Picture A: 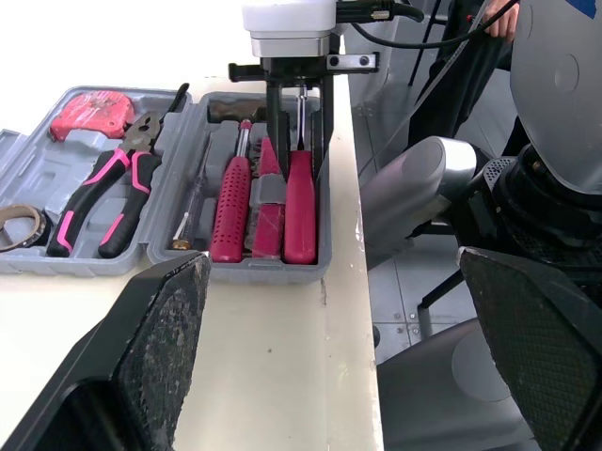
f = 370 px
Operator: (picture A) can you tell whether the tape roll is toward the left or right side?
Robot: left
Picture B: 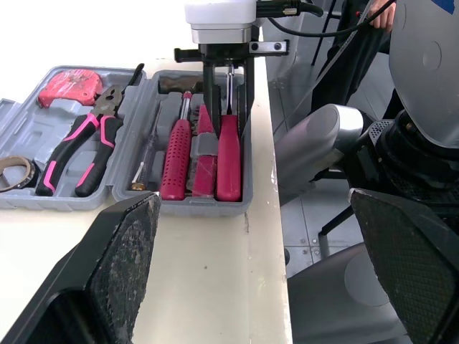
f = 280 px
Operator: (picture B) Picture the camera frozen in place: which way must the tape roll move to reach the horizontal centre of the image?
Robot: right
